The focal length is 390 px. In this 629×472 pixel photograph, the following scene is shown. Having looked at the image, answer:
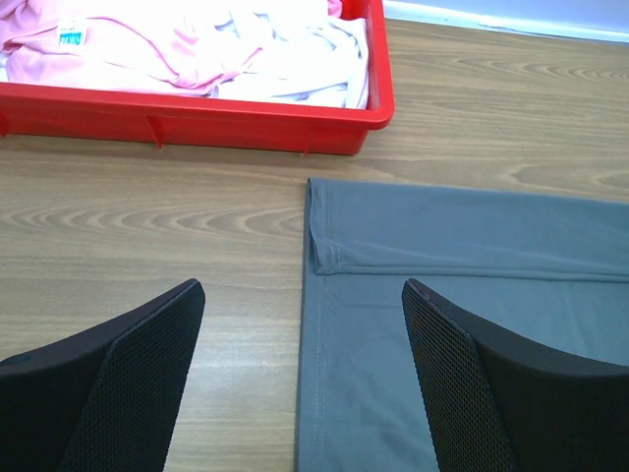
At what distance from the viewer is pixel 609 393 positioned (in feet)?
0.150

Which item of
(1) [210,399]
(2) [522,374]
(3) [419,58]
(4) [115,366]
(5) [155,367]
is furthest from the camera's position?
(3) [419,58]

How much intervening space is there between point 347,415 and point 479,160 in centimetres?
30.7

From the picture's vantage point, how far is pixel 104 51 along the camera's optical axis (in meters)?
0.363

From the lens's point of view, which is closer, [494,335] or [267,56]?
[494,335]

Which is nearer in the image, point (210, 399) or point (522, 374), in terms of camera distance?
point (522, 374)

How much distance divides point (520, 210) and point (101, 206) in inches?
16.68

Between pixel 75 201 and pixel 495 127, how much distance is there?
46.2cm

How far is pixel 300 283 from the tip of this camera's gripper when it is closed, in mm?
205

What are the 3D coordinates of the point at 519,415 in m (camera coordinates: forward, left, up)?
(0.065, -0.035, -0.030)

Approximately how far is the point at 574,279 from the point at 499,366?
15.23 inches

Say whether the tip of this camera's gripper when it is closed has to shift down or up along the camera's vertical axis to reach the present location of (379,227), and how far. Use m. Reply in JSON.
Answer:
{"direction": "up", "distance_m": 0.032}

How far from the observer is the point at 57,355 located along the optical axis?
7.8 centimetres

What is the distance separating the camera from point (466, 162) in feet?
1.413

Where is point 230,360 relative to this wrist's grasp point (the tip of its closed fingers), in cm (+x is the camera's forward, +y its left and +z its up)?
(17.1, 6.6, -8.1)

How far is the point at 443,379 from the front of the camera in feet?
0.343

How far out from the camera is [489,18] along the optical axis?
0.539 metres

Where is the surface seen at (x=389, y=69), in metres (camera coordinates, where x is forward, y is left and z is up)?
(0.369, -0.070, 0.165)

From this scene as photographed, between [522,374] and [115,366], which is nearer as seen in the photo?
[522,374]

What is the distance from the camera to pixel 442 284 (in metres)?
0.367

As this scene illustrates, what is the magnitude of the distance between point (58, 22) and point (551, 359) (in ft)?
1.580

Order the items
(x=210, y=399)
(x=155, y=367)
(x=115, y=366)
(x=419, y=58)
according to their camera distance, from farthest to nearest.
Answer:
1. (x=419, y=58)
2. (x=210, y=399)
3. (x=155, y=367)
4. (x=115, y=366)

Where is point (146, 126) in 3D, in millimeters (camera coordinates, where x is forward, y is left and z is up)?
(358, 159, 107)

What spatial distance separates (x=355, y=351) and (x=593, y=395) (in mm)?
295

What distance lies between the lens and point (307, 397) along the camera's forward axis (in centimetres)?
31.4

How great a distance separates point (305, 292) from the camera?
1.146 feet

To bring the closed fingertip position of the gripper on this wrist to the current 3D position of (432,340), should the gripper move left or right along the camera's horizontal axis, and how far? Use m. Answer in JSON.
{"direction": "right", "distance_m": 0.041}
